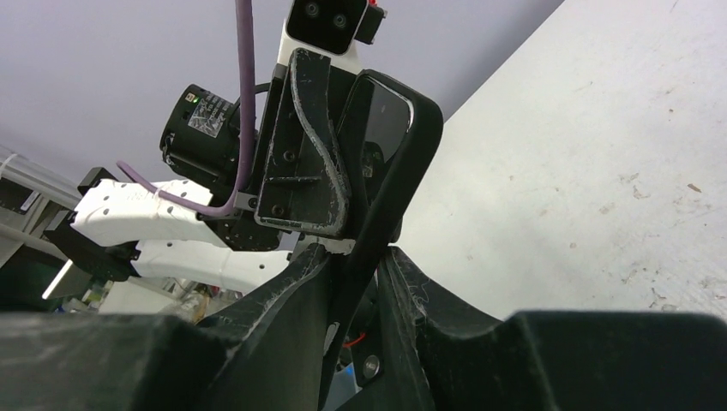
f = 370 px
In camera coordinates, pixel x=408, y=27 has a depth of 62.7 centimeters.
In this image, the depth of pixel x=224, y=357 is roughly 4.5 centimeters.
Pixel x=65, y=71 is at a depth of 57.6 centimeters.
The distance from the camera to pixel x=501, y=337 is 3.6 centimeters.
